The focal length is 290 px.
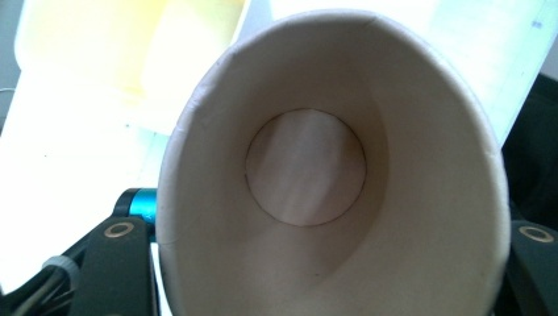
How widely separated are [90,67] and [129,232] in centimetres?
27.0

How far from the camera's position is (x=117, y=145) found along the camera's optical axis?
0.360 meters

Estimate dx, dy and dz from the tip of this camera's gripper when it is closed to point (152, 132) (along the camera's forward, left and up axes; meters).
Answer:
(0.240, 0.168, 0.040)

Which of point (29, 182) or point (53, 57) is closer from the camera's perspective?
point (53, 57)

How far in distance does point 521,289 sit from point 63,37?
31.3 cm

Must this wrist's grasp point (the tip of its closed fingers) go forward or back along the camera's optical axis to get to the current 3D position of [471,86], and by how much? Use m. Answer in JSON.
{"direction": "forward", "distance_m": 0.199}

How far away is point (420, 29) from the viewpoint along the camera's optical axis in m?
0.315

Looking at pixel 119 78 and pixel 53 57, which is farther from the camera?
pixel 119 78

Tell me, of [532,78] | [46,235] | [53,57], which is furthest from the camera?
[46,235]

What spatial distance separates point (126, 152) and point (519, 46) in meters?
0.467

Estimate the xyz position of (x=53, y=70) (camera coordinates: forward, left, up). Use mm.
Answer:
(232, 185, 72)

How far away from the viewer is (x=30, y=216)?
0.378 meters

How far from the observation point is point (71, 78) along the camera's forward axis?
0.250 metres

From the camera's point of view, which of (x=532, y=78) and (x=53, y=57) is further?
(x=532, y=78)

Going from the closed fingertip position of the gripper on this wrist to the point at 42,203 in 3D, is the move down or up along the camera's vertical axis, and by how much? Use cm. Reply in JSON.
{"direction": "down", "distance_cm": 5.3}

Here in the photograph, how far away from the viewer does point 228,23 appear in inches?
13.20

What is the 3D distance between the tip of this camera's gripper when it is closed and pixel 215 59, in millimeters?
271

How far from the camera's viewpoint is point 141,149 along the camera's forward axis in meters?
0.356

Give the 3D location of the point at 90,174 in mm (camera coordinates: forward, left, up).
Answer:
(365, 244, -21)

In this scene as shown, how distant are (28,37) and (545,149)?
1.956 feet

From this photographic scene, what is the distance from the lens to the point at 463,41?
0.311m

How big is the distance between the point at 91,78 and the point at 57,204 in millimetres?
203

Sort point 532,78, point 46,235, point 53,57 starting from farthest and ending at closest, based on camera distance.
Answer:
1. point 46,235
2. point 532,78
3. point 53,57

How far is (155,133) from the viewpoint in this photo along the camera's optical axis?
1.160 feet

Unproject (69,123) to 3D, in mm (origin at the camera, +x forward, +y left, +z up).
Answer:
(368, 273, 46)

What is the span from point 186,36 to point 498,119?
368 millimetres

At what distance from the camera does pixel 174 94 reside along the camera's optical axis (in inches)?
13.64
